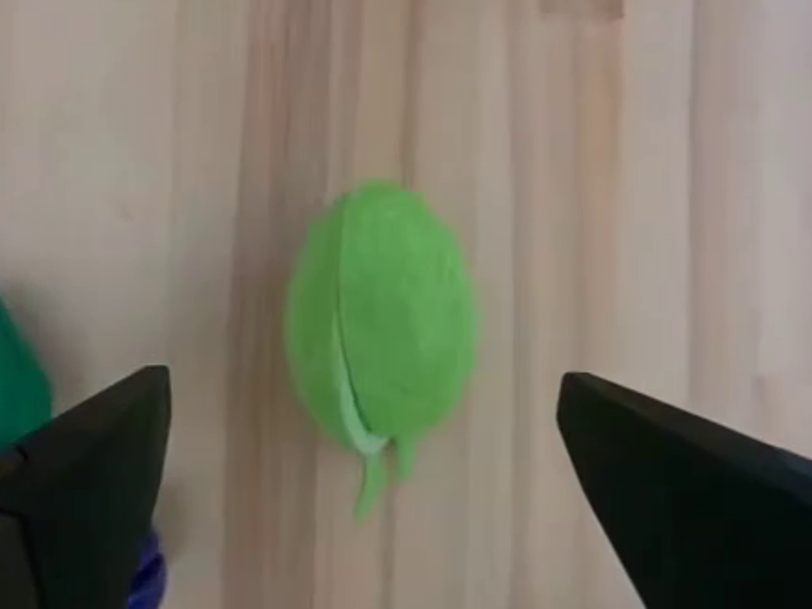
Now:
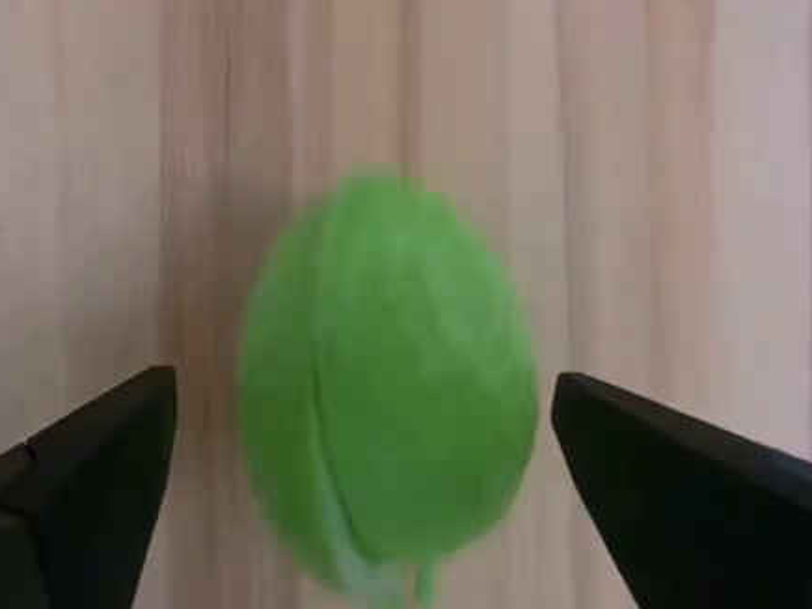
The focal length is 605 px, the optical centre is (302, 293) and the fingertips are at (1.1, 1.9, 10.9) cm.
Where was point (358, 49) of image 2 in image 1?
[376, 104]
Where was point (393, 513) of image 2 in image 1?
[385, 398]
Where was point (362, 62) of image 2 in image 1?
[378, 112]
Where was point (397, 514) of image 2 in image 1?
[388, 400]
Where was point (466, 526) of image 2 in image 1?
[430, 414]
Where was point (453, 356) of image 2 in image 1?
[429, 311]
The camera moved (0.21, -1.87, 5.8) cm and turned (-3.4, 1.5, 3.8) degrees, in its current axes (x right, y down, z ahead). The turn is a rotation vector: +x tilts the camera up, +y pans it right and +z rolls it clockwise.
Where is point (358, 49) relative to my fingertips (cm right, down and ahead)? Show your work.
In image 1: (376, 104)
Lens distortion: small
Without the rotation = (376, 104) rotated by (3.4, -1.5, -3.8) degrees = (347, 60)
Disparity in x = 347 − 358 = -11 px
Pixels from centre = 347 − 302 = 45 px
Depth = (focal length × move right − pixels from centre × move ahead) / disparity = (605 × 0.21 − 45 × 5.8) / (-11) = (127.05 − 261) / (-11) = -133.95 / (-11) = 12.2 cm
Right of the camera = (x − centre x) × depth / focal length = (358 − 302) × 12.2 / 605 = 1.1 cm
Down from the camera = (y − centre y) × depth / focal length = (49 − 293) × 12.2 / 605 = -4.9 cm
Offset = (right, down, depth) − fingertips = (1.1, -4.9, 12.2) − (1.1, 1.9, 10.9) = (0.0, -6.8, 1.3) cm
Between the fingers? no
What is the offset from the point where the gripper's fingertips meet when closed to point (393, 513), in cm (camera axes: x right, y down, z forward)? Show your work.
In image 1: (385, 398)
Lens distortion: small
Without the rotation = (385, 398) rotated by (3.4, -1.5, -3.8) degrees = (374, 356)
Disparity in y = 356 − 513 = -157 px
Pixels from centre = 356 − 293 = 63 px
Depth = (focal length × move down − pixels from centre × move ahead) / disparity = (605 × (-1.87) − 63 × 5.8) / (-157) = (-1131.35 − 365.4) / (-157) = -1496.75 / (-157) = 9.5 cm
Right of the camera = (x − centre x) × depth / focal length = (393 − 302) × 9.5 / 605 = 1.4 cm
Down from the camera = (y − centre y) × depth / focal length = (513 − 293) × 9.5 / 605 = 3.5 cm
Offset = (right, down, depth) − fingertips = (1.4, 3.5, 9.5) − (1.1, 1.9, 10.9) = (0.3, 1.6, -1.4) cm
Between the fingers? maybe
